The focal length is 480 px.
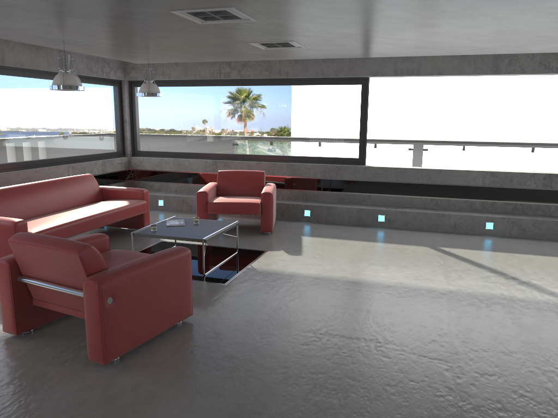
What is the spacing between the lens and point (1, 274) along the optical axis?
381 centimetres

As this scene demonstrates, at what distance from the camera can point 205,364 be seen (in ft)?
11.6

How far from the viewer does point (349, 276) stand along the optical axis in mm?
5522

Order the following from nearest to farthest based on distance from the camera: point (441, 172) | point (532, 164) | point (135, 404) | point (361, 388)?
point (135, 404), point (361, 388), point (441, 172), point (532, 164)

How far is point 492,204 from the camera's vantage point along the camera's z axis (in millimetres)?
7811

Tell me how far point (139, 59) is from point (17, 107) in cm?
194

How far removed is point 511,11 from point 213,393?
369 centimetres

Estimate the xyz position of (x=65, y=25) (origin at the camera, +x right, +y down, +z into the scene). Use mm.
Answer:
(-2063, -1779, 4674)

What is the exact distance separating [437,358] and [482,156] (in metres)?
7.34

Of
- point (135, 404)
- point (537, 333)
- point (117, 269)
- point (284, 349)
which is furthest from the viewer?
point (537, 333)

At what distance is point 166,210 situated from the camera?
921cm

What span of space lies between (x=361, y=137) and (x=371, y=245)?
2.31 metres

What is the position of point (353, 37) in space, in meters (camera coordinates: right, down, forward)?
(0.81, -1.86, 5.25)

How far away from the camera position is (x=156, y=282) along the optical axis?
3.82 m

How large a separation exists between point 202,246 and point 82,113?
15.0 feet

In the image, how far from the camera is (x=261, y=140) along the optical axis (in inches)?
354

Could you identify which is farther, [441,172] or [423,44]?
[441,172]

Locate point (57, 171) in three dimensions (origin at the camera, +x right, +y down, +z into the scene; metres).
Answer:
(-3.61, -0.62, 7.87)

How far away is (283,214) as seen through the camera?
8507 millimetres

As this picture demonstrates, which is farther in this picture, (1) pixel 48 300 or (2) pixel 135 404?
(1) pixel 48 300

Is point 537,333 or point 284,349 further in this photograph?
point 537,333

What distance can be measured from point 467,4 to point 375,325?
270 centimetres

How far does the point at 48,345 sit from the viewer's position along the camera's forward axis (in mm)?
3805
